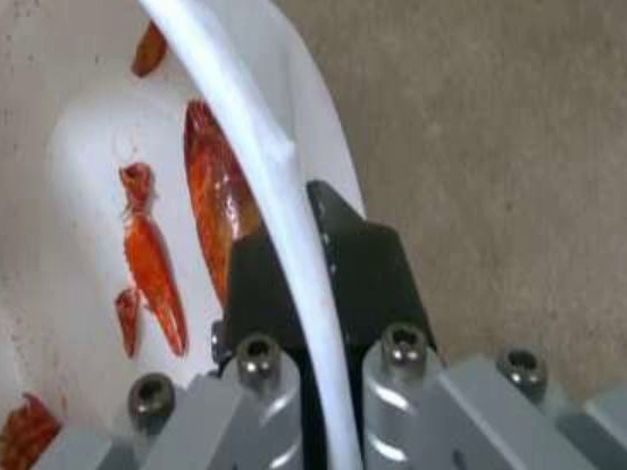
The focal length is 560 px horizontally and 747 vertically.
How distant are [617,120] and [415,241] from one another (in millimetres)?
253

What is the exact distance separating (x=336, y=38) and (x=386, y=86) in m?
0.088

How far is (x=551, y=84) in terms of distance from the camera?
0.671m

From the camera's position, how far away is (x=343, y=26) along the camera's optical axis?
0.758 m

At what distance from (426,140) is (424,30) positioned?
0.351 feet

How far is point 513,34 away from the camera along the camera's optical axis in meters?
0.680

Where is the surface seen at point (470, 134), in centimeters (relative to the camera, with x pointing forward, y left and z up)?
(71.0, -19.7, 9.6)

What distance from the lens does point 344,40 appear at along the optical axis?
75.9 centimetres

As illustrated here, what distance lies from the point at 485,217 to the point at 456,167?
0.059 meters

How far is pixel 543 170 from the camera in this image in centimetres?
68.4

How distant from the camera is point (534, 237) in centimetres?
69.6

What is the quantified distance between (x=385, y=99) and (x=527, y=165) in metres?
0.185

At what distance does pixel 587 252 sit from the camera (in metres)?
0.676

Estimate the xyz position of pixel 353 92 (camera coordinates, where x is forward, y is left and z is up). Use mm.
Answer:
(757, -56, 147)

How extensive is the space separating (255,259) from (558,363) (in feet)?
2.177

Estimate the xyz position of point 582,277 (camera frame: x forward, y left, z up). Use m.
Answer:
(0.681, -0.312, -0.036)

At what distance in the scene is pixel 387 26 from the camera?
734 mm

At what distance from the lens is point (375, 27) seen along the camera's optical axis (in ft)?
2.433
